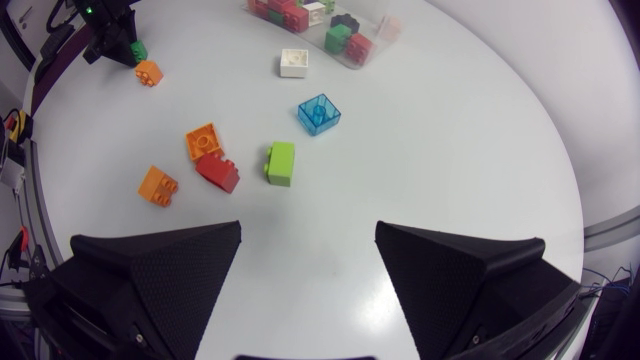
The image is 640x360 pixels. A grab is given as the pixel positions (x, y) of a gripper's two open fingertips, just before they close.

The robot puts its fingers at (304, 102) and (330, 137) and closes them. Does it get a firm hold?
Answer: Yes

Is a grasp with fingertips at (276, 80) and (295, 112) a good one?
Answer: No

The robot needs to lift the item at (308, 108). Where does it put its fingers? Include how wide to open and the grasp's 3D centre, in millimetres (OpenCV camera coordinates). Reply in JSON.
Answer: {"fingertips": [[296, 102], [337, 140]], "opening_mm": 64, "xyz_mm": [5, -51, 238]}

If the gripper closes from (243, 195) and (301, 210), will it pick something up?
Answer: No

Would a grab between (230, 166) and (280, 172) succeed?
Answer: No

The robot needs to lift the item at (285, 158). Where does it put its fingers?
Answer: [[255, 166], [303, 170]]

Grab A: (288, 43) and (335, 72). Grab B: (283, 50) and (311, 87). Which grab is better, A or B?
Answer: B

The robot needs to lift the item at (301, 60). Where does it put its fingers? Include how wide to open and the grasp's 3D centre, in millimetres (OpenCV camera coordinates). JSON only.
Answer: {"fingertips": [[273, 53], [320, 83]], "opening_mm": 81, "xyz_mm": [-19, -126, 263]}

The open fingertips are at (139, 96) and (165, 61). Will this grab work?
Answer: Yes

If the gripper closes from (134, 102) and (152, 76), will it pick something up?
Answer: No

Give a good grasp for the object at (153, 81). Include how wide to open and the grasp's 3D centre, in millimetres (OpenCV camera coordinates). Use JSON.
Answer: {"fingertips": [[135, 92], [163, 62]], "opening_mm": 60, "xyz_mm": [-229, -130, 244]}

